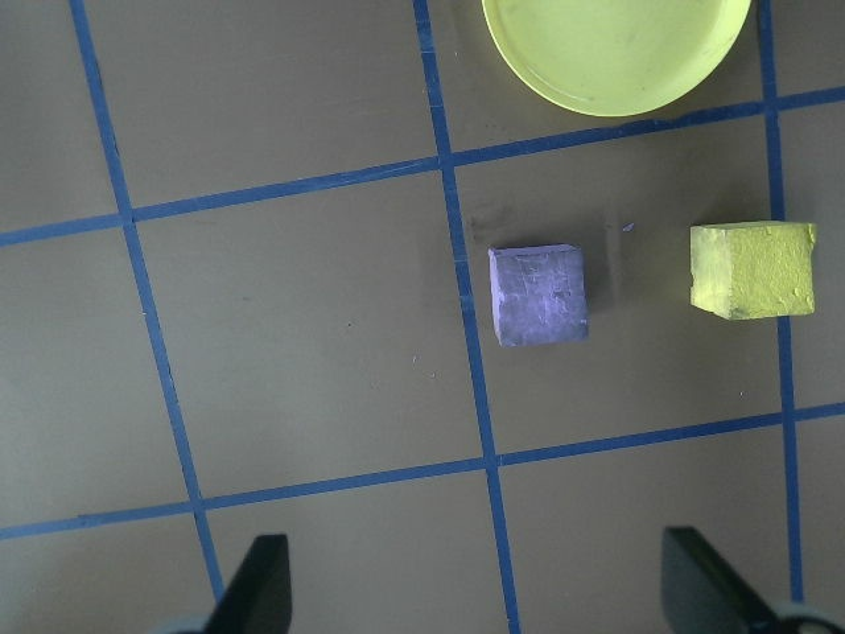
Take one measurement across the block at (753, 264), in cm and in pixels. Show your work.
True size ≈ 6.2 cm
Edges: (753, 222), (753, 317)
Size in pixels = 317 − 222 = 95 px
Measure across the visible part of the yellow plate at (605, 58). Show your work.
True size ≈ 14.7 cm
Edges: (505, 58), (721, 58)
Size in pixels = 721 − 505 = 216 px
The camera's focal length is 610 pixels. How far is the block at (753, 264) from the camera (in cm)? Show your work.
Distance from the camera = focal length × true size ÷ size in pixels = 610 × 6.2 ÷ 95 = 39.8 cm
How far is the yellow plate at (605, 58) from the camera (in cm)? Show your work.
Distance from the camera = focal length × true size ÷ size in pixels = 610 × 14.7 ÷ 216 = 41.5 cm
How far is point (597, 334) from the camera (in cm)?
47.3
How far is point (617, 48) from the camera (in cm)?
42.8
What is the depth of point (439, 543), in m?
0.510
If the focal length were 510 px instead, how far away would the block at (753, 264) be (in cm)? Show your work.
Distance from the camera = focal length × true size ÷ size in pixels = 510 × 6.2 ÷ 95 = 33.3 cm
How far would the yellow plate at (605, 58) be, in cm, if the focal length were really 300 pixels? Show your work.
Distance from the camera = focal length × true size ÷ size in pixels = 300 × 14.7 ÷ 216 = 20.4 cm
